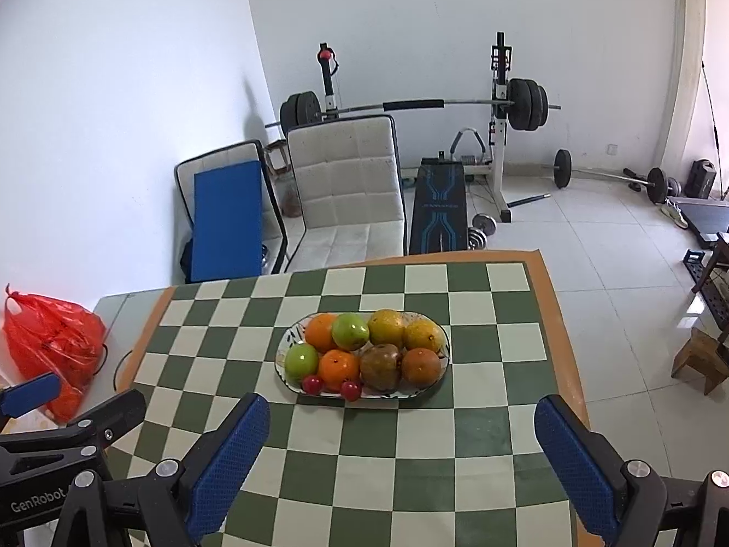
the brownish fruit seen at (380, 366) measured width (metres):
0.055
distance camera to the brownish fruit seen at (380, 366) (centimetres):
44.8
